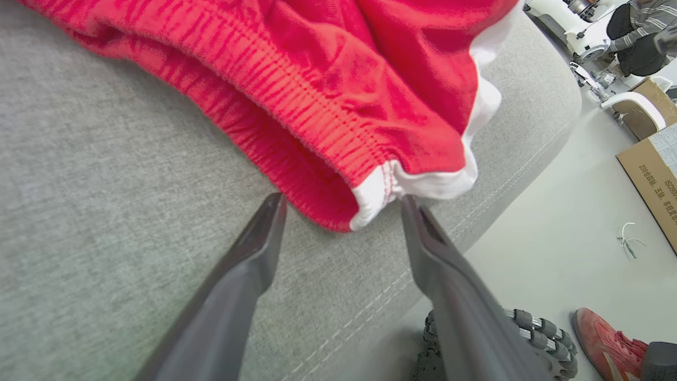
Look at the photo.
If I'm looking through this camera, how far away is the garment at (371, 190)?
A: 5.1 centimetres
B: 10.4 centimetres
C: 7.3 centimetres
B
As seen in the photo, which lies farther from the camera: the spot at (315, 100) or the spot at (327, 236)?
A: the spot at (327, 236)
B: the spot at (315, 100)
A
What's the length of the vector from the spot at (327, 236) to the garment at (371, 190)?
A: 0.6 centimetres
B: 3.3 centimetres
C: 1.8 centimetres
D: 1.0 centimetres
B
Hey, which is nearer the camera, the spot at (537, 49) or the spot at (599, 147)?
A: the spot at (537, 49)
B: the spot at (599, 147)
A
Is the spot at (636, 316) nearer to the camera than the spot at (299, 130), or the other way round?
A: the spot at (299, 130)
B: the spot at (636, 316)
A
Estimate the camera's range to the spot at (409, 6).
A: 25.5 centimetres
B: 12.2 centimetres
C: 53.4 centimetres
B
